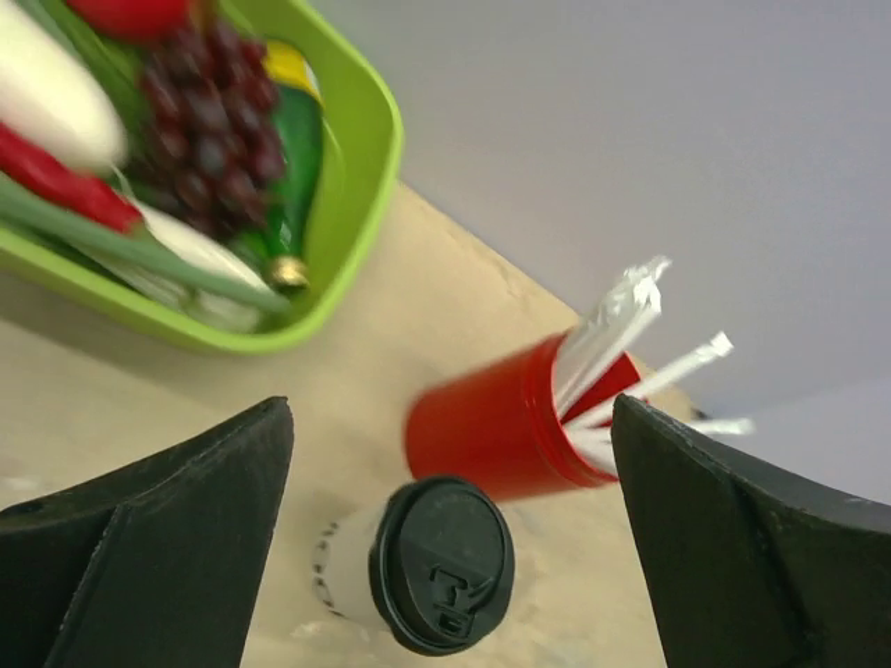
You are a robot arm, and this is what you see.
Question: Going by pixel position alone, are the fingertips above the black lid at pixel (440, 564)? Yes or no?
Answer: Yes.

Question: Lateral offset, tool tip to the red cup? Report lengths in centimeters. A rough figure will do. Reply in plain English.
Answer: Maybe 2 cm to the right.

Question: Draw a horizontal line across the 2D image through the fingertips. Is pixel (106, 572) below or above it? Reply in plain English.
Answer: Pixel (106, 572) appears below the fingertips in the 2D image.

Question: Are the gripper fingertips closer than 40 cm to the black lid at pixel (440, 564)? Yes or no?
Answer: Yes

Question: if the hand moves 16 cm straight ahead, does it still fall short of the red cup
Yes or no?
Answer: No

